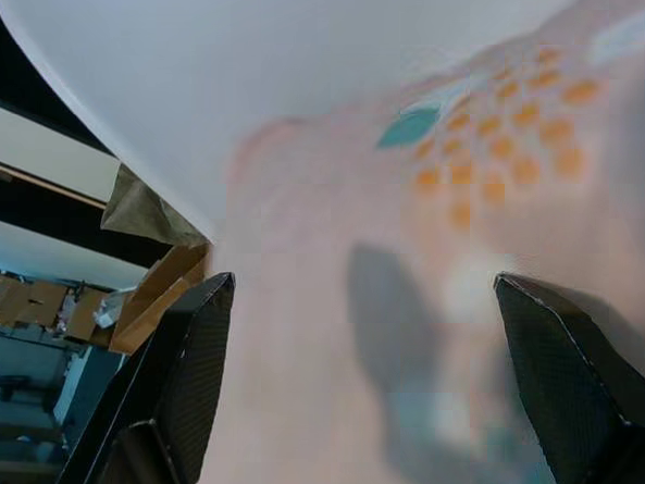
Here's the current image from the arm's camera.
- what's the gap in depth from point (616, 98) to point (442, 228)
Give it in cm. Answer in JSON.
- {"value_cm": 2.6}
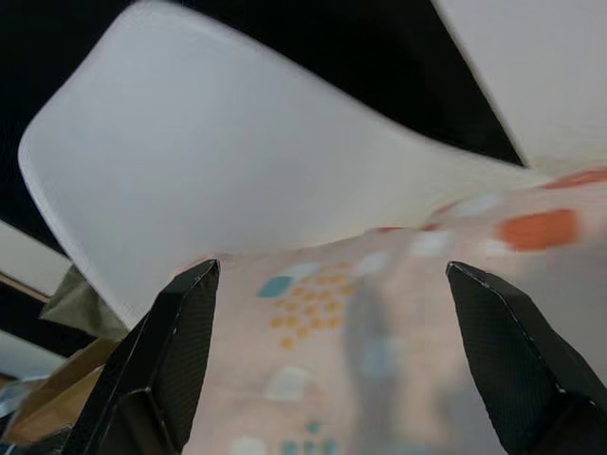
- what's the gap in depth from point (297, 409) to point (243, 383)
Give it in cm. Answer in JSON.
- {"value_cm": 3.6}
